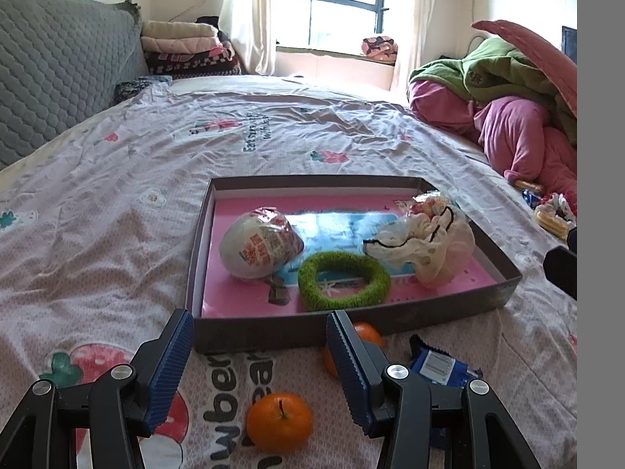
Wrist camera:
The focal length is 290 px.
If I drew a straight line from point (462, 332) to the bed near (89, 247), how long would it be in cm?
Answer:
They're about 36 cm apart.
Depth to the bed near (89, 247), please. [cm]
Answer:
Approximately 25 cm.
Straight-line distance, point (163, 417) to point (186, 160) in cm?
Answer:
~43 cm
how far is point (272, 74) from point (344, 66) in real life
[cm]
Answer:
I get 77 cm.
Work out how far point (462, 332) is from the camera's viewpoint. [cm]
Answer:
Maybe 20 cm.
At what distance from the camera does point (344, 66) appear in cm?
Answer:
The camera is 255 cm from point (344, 66).
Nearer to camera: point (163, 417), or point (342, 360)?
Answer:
Point (163, 417) is closer.
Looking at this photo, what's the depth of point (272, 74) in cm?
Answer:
Around 239 cm.
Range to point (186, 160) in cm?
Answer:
Roughly 44 cm from the viewpoint.
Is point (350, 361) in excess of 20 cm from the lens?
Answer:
No
